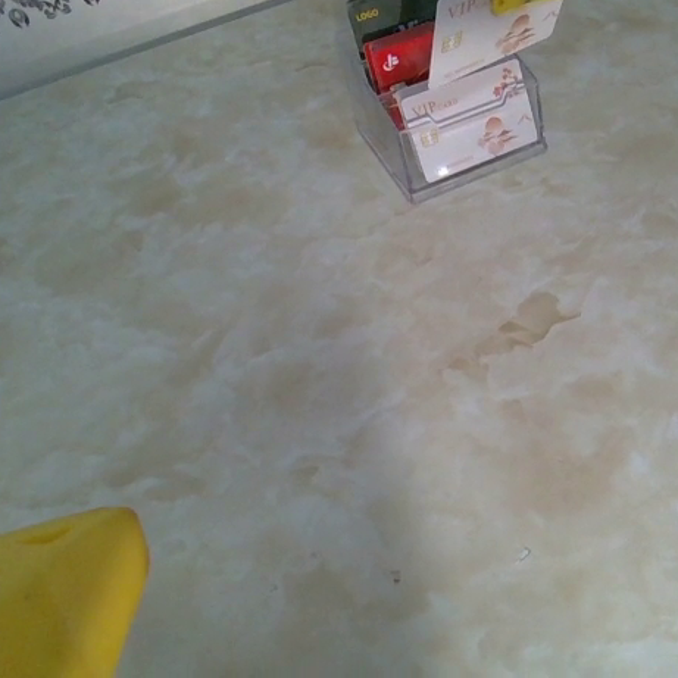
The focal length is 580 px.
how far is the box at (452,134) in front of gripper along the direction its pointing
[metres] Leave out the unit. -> 0.323
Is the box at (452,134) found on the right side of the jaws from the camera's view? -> yes
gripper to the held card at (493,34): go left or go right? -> right
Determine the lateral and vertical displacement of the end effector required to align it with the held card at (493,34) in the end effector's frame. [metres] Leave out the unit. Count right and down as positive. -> 0.031, -0.079
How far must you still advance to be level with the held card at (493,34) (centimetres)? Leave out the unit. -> 26.5
